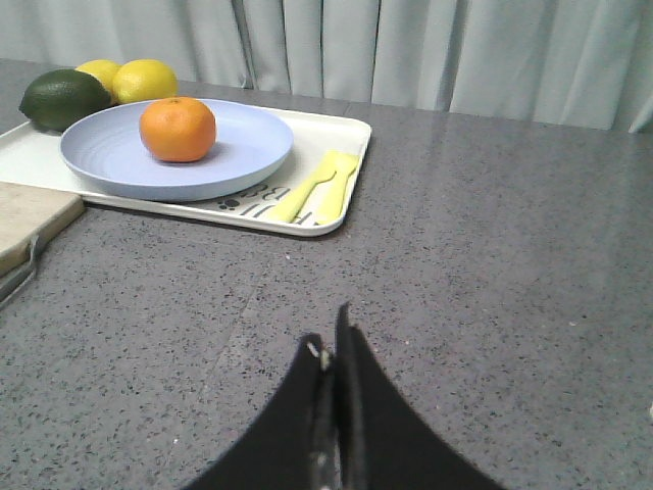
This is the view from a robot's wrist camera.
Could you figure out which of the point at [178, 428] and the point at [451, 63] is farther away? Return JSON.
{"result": "point at [451, 63]"}

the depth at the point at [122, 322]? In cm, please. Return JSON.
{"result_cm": 33.0}

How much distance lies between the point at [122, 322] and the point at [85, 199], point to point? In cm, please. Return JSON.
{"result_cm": 16.1}

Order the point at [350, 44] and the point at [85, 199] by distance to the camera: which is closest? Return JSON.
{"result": "point at [85, 199]"}

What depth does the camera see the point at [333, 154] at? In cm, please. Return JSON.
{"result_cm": 55.0}

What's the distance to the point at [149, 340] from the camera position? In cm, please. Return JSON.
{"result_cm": 31.7}

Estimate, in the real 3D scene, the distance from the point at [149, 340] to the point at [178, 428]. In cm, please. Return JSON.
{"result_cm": 6.9}

